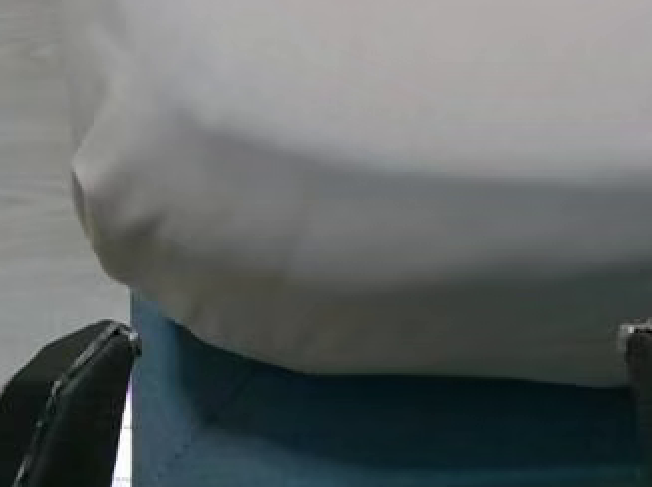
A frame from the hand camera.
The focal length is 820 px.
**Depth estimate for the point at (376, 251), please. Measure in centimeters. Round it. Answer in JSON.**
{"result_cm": 22}

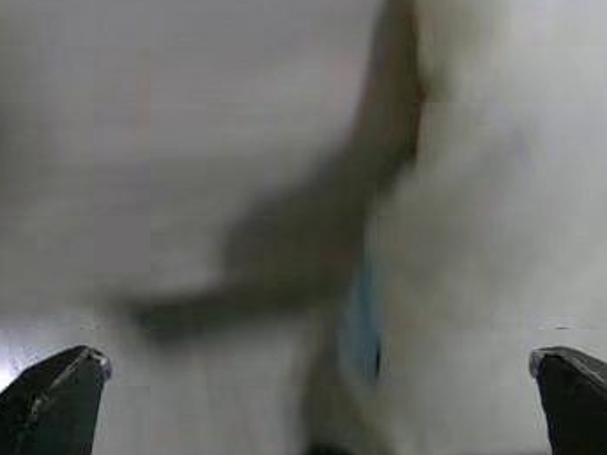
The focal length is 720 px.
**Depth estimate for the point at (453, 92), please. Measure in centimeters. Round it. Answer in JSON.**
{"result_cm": 14}

